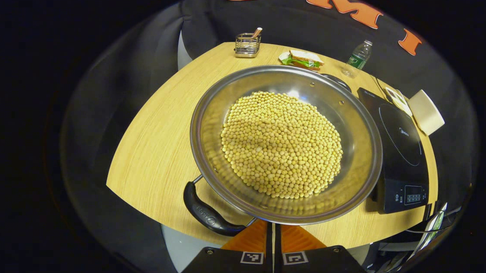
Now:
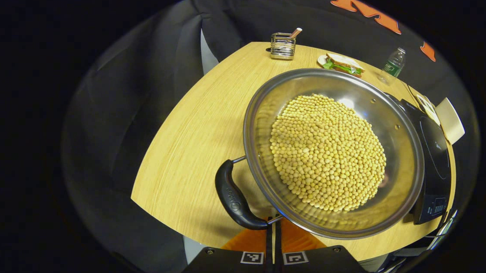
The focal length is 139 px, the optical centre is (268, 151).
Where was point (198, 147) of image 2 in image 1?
[159, 134]
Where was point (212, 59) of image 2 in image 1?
[187, 58]
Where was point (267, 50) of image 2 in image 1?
[234, 49]
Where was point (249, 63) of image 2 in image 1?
[214, 62]
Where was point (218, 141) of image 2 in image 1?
[174, 129]
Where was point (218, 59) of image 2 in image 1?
[192, 59]
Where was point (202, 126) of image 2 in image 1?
[164, 118]
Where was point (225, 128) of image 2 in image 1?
[181, 118]
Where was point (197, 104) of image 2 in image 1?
[163, 100]
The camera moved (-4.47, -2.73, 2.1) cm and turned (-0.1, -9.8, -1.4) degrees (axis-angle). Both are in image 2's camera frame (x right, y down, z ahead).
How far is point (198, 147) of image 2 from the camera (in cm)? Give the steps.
Same point in image 1: (159, 134)
Lens distortion: too large to triangulate
Estimated depth ≈ 17.8 cm
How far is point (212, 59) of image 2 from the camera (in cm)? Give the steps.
Same point in image 1: (187, 58)
Lens distortion: too large to triangulate
Estimated depth ≈ 56.4 cm
